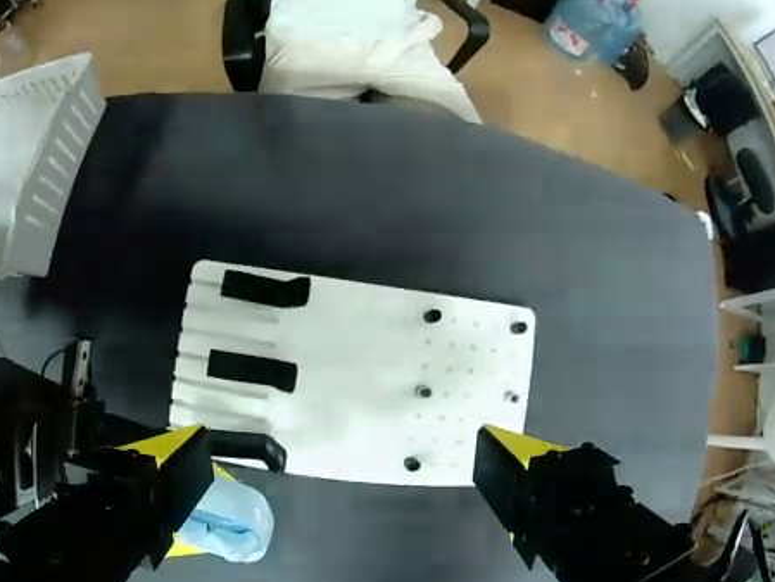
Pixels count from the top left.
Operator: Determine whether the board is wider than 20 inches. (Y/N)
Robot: N.
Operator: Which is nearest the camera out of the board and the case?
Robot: The case.
